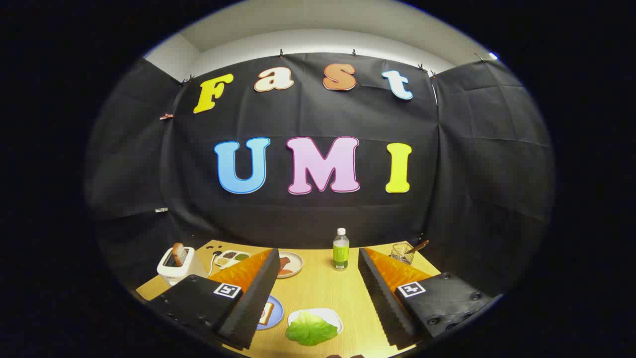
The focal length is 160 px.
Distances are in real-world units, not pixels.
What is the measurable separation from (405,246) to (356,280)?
28.1 centimetres

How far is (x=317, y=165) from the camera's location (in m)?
0.791

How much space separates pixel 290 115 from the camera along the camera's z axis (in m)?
0.768

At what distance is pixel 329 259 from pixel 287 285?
25.3 cm

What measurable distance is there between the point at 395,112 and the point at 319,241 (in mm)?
939

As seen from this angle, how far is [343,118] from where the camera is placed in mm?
779

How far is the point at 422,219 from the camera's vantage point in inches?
33.82

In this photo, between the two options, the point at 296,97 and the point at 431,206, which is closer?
the point at 296,97

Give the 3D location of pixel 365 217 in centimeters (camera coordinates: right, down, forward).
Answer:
(22.7, 19.1, 83.0)

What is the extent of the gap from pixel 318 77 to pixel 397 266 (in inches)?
40.40

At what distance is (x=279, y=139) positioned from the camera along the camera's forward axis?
0.776 meters

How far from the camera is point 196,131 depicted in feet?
2.492

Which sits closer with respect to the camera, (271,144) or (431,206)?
(271,144)

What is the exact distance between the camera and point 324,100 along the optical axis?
76.7 centimetres

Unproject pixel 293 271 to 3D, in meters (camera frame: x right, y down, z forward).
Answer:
(-0.117, 0.394, 0.563)

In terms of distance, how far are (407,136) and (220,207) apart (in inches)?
46.15

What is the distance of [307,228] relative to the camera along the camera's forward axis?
82.1 cm

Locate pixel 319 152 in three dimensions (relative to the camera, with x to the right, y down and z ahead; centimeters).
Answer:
(-1.4, -18.7, 78.7)

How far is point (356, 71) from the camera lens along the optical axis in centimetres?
75.3

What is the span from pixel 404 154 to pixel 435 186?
1.069 feet
